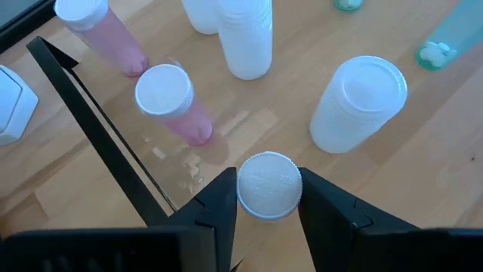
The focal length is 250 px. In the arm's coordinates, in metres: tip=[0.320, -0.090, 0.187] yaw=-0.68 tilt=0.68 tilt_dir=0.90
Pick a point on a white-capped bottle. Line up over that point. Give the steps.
White-capped bottle: at (269, 185)
Spot straight below the gripper: (266, 181)
Error right in the picture: about 0.000 m
Error up in the picture: about -0.004 m
Picture right, in the arm's axes = (cos(yaw), sin(yaw)) = (cos(-0.68), sin(-0.68)) = (0.778, -0.629)
Picture up, in the arm's axes = (-sin(yaw), cos(yaw)) = (0.629, 0.778)
Move = error right * picture right + error up * picture up = 0.000 * (0.778, -0.629) + (-0.004) * (0.629, 0.778) = (-0.003, -0.003) m
New position = tip + move = (0.320, -0.090) + (-0.003, -0.003) = (0.317, -0.093) m
Distance to move = sqrt((-0.003)^2 + (-0.003)^2) = 0.004 m
Already lined up (within 0.02 m)? 0.004 < 0.02, so yes
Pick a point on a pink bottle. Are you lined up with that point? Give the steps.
Pink bottle: at (175, 104)
Spot straight below the gripper: (266, 181)
Error right in the picture: about -0.041 m
Error up in the picture: about 0.033 m
Picture right, in the arm's axes = (cos(yaw), sin(yaw)) = (cos(-0.68), sin(-0.68)) = (0.778, -0.629)
Picture up, in the arm's axes = (-sin(yaw), cos(yaw)) = (0.629, 0.778)
Move = error right * picture right + error up * picture up = -0.041 * (0.778, -0.629) + 0.033 * (0.629, 0.778) = (-0.011, 0.051) m
New position = tip + move = (0.320, -0.090) + (-0.011, 0.051) = (0.309, -0.039) m
Distance to move = sqrt((-0.011)^2 + 0.051^2) = 0.052 m
Lined up (within 0.02 m)? 0.052 >= 0.02, so no
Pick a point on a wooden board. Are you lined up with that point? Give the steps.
Wooden board: at (423, 174)
Spot straight below the gripper: (266, 181)
Error right in the picture: about 0.199 m
Error up in the picture: about 0.035 m
Picture right, in the arm's axes = (cos(yaw), sin(yaw)) = (cos(-0.68), sin(-0.68)) = (0.778, -0.629)
Picture up, in the arm's axes = (-sin(yaw), cos(yaw)) = (0.629, 0.778)
Move = error right * picture right + error up * picture up = 0.199 * (0.778, -0.629) + 0.035 * (0.629, 0.778) = (0.177, -0.098) m
New position = tip + move = (0.320, -0.090) + (0.177, -0.098) = (0.497, -0.188) m
Distance to move = sqrt(0.177^2 + (-0.098)^2) = 0.202 m
Lined up (within 0.02 m)? 0.202 >= 0.02, so no
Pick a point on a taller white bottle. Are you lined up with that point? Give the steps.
Taller white bottle: at (245, 34)
Spot straight below the gripper: (266, 181)
Error right in the picture: about -0.008 m
Error up in the picture: about 0.082 m
Picture right, in the arm's axes = (cos(yaw), sin(yaw)) = (cos(-0.68), sin(-0.68)) = (0.778, -0.629)
Picture up, in the arm's axes = (-sin(yaw), cos(yaw)) = (0.629, 0.778)
Move = error right * picture right + error up * picture up = -0.008 * (0.778, -0.629) + 0.082 * (0.629, 0.778) = (0.045, 0.069) m
New position = tip + move = (0.320, -0.090) + (0.045, 0.069) = (0.365, -0.021) m
Distance to move = sqrt(0.045^2 + 0.069^2) = 0.082 m
Lined up (within 0.02 m)? 0.082 >= 0.02, so no
